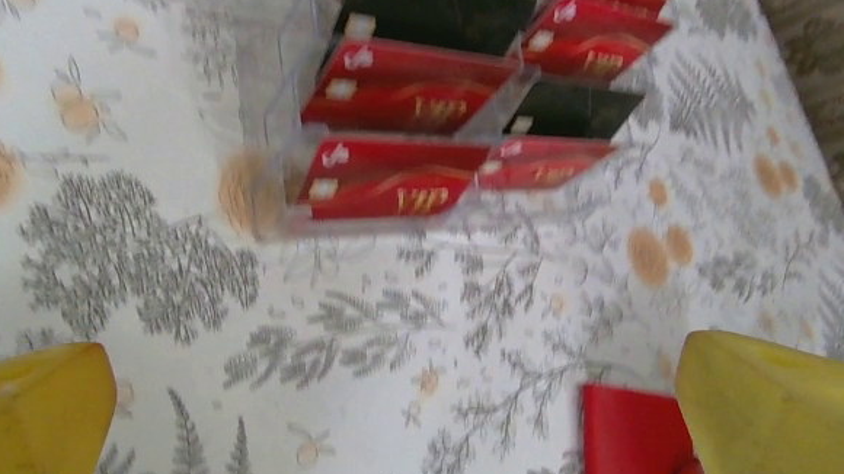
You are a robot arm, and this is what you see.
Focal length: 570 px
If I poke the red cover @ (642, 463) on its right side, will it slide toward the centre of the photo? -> Yes
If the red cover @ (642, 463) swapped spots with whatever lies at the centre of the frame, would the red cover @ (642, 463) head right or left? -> Left
